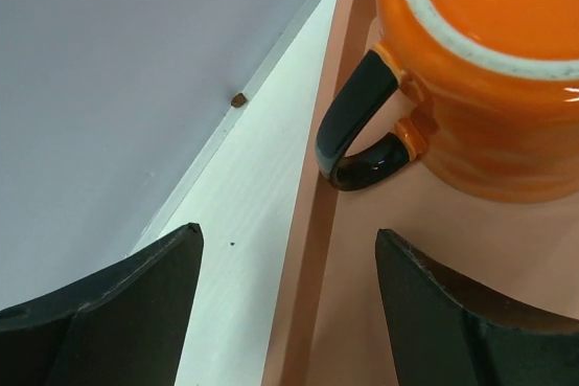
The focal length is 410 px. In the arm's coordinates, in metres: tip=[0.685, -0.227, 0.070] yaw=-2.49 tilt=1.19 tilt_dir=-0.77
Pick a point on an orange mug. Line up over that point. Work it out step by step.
Orange mug: at (507, 44)
Spot straight below the gripper: (296, 241)
Error right in the image ≈ 0.071 m
Error up in the image ≈ 0.026 m
Image right, in the arm's axes = (cos(yaw), sin(yaw)) = (cos(-2.49), sin(-2.49)) = (-0.795, -0.606)
Image up, in the arm's axes = (-sin(yaw), cos(yaw)) = (0.606, -0.795)
Move = error right × image right + error up × image up = 0.071 × (-0.795, -0.606) + 0.026 × (0.606, -0.795) = (-0.041, -0.064) m
New position = tip + move = (0.685, -0.227) + (-0.041, -0.064) = (0.644, -0.291) m
Distance to move = √((-0.041)² + (-0.064)²) = 0.076 m
Already lined up (within 0.02 m)? 0.076 ≥ 0.02, so no
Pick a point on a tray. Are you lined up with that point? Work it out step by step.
Tray: at (560, 257)
Spot straight below the gripper: (296, 241)
Error right in the image ≈ 0.092 m
Error up in the image ≈ -0.008 m
Image right, in the arm's axes = (cos(yaw), sin(yaw)) = (cos(-2.49), sin(-2.49)) = (-0.795, -0.606)
Image up, in the arm's axes = (-sin(yaw), cos(yaw)) = (0.606, -0.795)
Move = error right × image right + error up × image up = 0.092 × (-0.795, -0.606) + (-0.008) × (0.606, -0.795) = (-0.078, -0.049) m
New position = tip + move = (0.685, -0.227) + (-0.078, -0.049) = (0.607, -0.276) m
Distance to move = √((-0.078)² + (-0.049)²) = 0.092 m
Lined up (within 0.02 m)? 0.092 ≥ 0.02, so no
